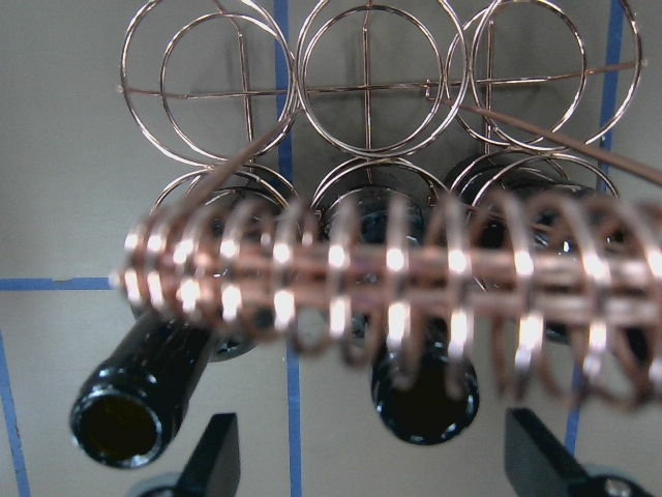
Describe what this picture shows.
A copper-coloured wire rack with round rings and a blurry coil in front holds dark bottles above a grey surface marked with blue lines, with black gripper fingers at the bottom edge.
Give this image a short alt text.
Dark bottles in a copper wire rack
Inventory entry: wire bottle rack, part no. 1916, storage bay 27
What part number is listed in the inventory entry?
1916
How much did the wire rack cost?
The photo can't tell me that.
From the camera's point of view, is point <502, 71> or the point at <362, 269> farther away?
point <502, 71>
